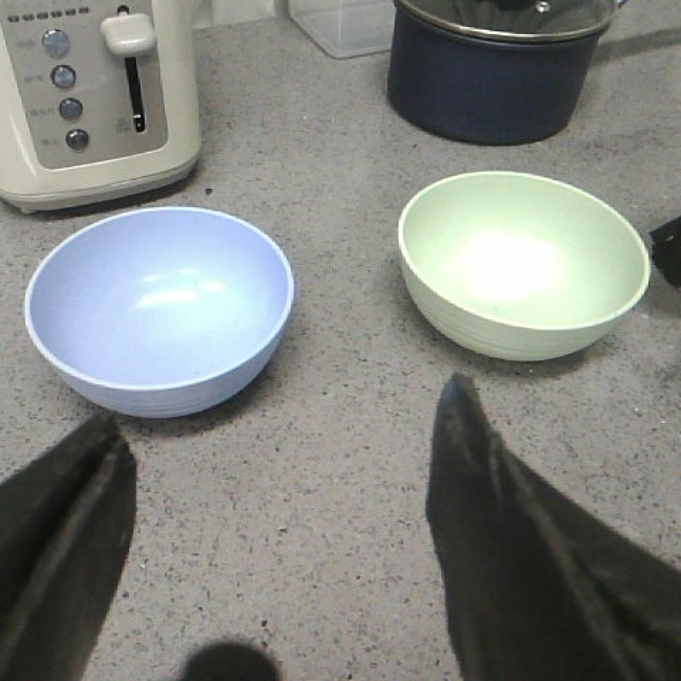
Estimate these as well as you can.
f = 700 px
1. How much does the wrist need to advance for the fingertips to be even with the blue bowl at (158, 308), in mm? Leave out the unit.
282
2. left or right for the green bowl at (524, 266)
right
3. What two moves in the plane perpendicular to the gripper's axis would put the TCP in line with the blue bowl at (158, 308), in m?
left 0.075 / down 0.067
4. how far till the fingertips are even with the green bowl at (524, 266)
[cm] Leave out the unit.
32.3
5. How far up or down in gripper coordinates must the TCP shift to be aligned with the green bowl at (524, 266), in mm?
down 55
